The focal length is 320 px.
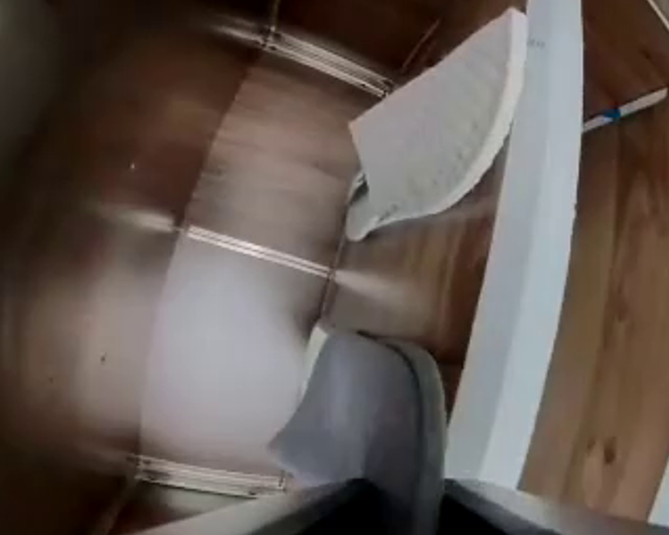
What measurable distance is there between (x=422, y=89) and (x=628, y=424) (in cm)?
38.0

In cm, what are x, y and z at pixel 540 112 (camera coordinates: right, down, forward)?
(8.9, -7.6, 12.3)

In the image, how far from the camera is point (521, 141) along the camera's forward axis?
0.125m

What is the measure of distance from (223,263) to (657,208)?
1.923 ft

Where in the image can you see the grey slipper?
(359, 418)

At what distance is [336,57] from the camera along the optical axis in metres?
0.530

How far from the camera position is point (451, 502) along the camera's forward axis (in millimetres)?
72

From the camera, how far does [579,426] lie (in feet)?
0.901

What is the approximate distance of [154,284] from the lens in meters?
0.443

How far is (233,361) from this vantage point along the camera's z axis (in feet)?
1.505

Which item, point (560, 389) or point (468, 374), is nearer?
point (468, 374)

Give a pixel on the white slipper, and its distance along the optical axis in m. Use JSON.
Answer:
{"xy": [435, 137], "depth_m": 0.164}

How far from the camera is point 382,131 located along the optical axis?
214mm

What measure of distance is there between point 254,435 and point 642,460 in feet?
1.710

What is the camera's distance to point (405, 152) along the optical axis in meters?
0.195

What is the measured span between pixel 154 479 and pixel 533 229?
1.892 ft

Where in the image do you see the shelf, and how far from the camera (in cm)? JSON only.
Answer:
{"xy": [632, 324], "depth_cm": 26.1}

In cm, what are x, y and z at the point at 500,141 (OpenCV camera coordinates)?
(7.1, -6.0, 12.9)

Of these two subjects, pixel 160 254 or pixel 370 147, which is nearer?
pixel 370 147

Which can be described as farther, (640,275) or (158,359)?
(158,359)
